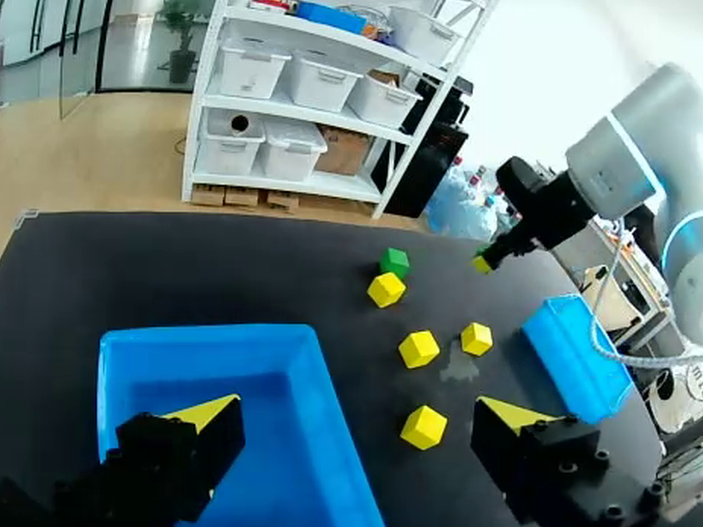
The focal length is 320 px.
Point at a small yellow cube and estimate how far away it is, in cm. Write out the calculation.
Pixel: (418, 350)
Edge pixels: (402, 357), (435, 340)
Size in pixels = sqrt((435 - 402)^2 + (357 - 340)^2) = 37 px
True size: about 4.2 cm
Distance = focal length * true size / size in pixels = 320 * 4.2 / 37 = 36.3 cm
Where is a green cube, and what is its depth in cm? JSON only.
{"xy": [394, 262], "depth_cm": 43.0}
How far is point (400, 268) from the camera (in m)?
0.437
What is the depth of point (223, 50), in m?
0.931
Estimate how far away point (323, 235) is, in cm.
45.0
